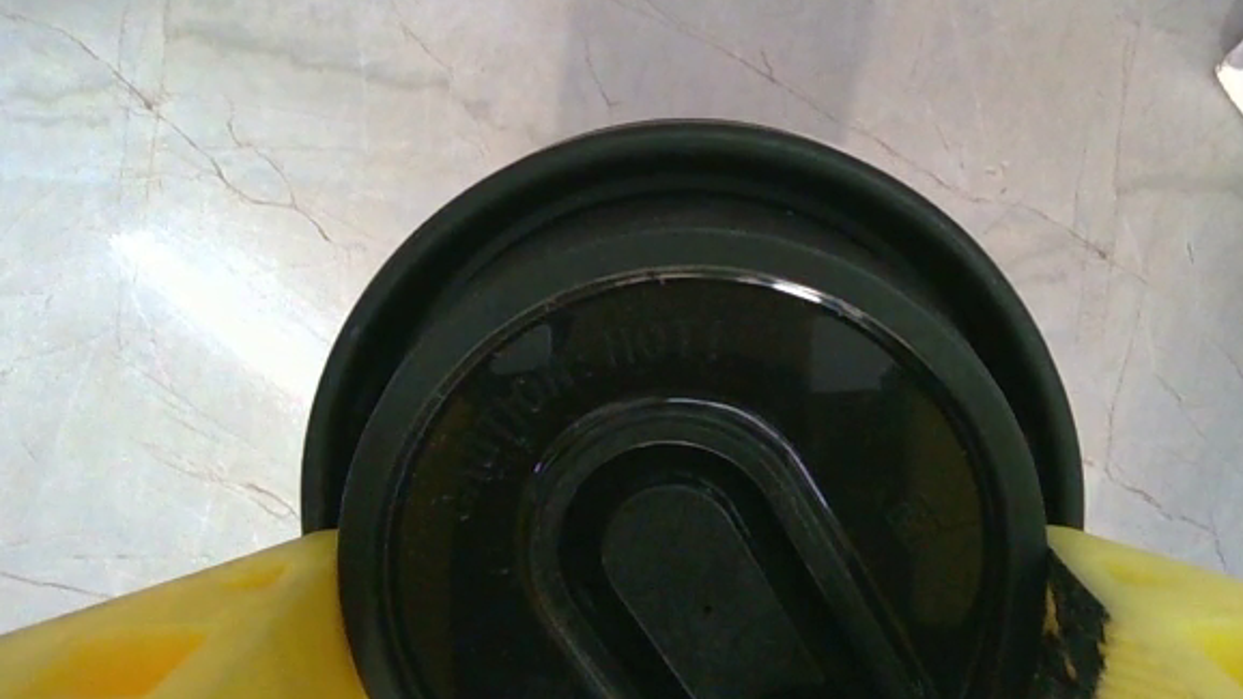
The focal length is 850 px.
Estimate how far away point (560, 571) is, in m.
0.08
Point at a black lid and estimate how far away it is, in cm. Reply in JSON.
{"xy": [695, 504], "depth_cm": 8.0}
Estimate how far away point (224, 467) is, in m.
0.21
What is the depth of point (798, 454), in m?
0.08
